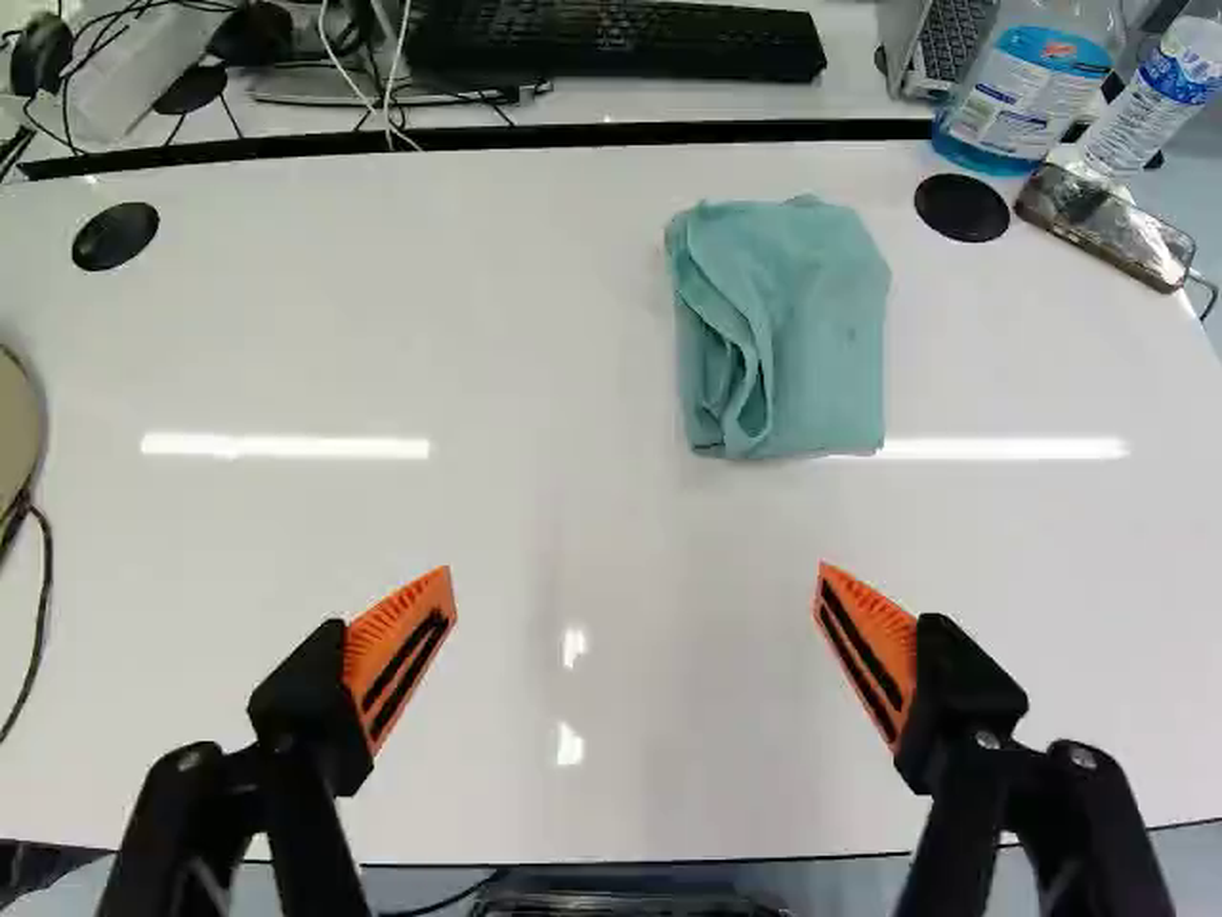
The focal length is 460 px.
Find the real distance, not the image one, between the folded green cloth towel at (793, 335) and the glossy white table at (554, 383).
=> Approximately 19.2 centimeters.
